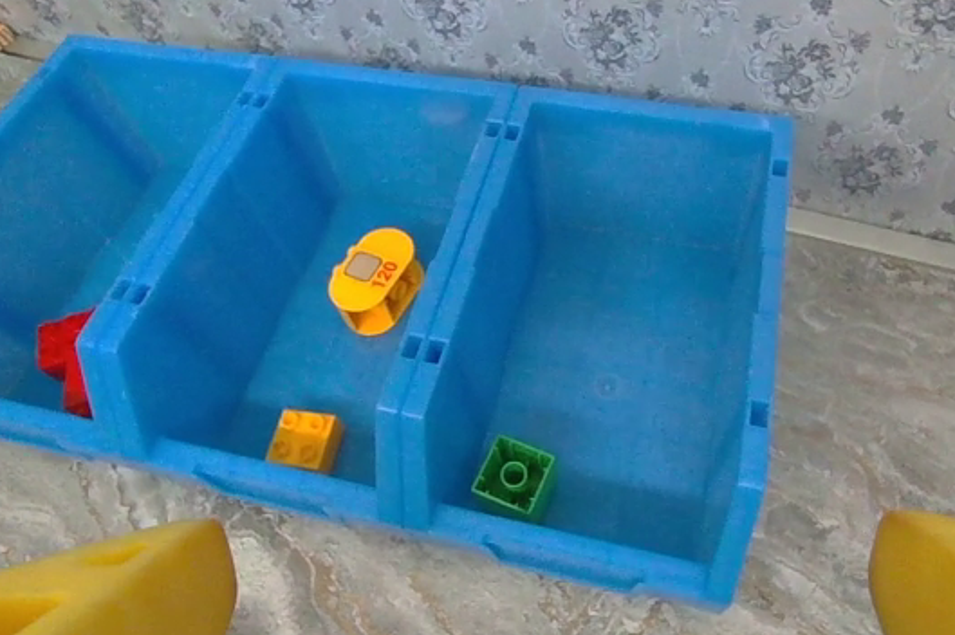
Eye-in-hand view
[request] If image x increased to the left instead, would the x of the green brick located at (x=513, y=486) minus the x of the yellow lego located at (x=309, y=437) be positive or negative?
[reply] negative
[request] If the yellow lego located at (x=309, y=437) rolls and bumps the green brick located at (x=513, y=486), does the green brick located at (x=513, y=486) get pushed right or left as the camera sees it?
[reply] right
